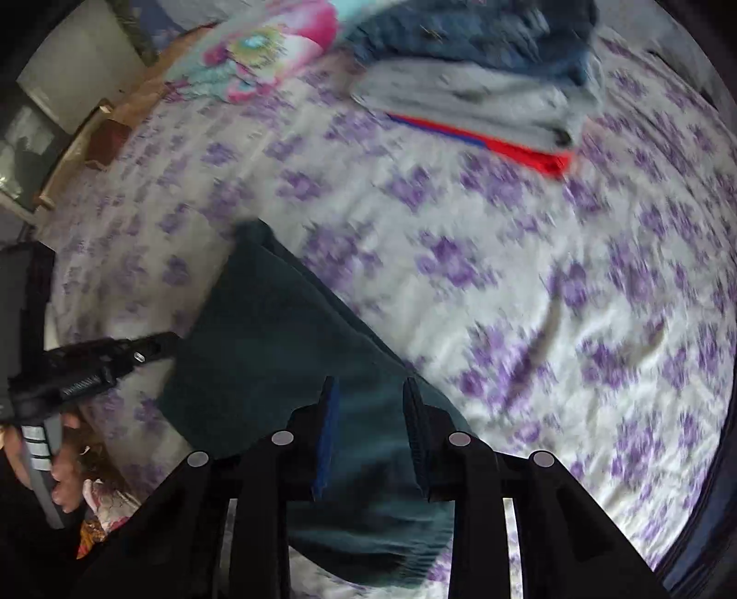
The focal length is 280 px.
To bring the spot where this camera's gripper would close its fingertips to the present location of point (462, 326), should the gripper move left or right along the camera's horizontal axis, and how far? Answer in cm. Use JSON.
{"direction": "right", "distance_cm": 6.3}

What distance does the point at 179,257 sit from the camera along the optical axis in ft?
0.858

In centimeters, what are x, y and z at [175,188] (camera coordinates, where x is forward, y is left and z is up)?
(30.5, 27.8, 18.0)

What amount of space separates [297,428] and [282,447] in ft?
0.039

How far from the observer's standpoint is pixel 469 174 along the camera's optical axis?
0.220 meters

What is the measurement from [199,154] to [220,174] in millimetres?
102

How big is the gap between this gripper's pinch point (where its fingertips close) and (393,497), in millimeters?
90

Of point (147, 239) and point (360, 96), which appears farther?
point (147, 239)

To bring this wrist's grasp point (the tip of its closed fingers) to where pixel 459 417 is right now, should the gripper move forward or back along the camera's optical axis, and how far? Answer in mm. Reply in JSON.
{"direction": "forward", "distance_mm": 41}

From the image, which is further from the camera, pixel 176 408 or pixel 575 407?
pixel 176 408

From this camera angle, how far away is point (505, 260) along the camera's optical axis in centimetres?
19.6

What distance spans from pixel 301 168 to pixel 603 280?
305 mm

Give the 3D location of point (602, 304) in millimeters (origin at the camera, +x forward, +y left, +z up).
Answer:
(171, -187, 8)

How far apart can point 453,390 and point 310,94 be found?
1.346ft

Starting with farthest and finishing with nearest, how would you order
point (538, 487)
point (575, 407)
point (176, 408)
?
point (176, 408) > point (575, 407) > point (538, 487)

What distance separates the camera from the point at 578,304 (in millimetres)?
176

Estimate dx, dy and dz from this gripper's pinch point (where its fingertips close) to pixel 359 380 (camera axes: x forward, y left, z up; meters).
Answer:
(0.058, 0.008, -0.008)

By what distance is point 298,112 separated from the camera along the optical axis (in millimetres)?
298

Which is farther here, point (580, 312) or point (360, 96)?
point (360, 96)

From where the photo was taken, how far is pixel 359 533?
151mm

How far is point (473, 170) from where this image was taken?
22.1cm

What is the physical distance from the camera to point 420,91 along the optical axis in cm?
19.5

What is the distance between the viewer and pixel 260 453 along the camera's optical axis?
6.9cm

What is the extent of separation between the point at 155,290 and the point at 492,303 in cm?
33.9

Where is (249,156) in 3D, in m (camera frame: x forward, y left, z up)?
(0.285, 0.148, 0.193)

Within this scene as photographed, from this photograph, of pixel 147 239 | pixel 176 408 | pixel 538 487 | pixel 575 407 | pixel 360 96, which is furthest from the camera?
pixel 147 239

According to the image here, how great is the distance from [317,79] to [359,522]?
0.534 metres
